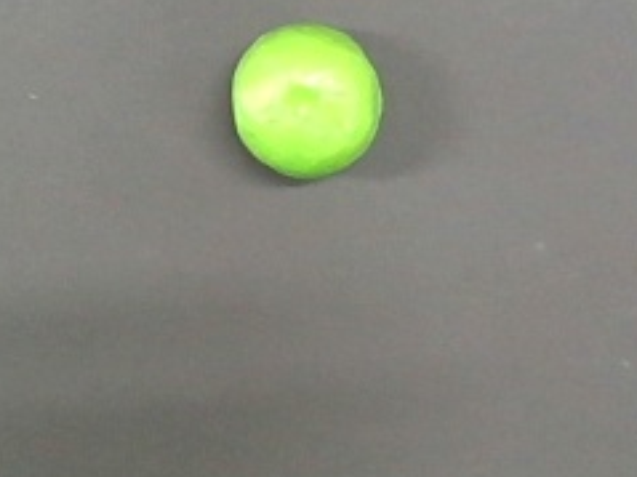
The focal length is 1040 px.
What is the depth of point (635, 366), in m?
0.60
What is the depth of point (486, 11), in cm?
55.3
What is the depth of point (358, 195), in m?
0.57
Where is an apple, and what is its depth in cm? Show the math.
Location: (307, 97)
Opposite edges: (230, 102), (385, 102)
Apparent size = 385 - 230 = 155 px
Actual size ≈ 7.6 cm
Distance from the camera = focal length · actual size / apparent size = 1040 · 7.6 / 155 = 51.0 cm
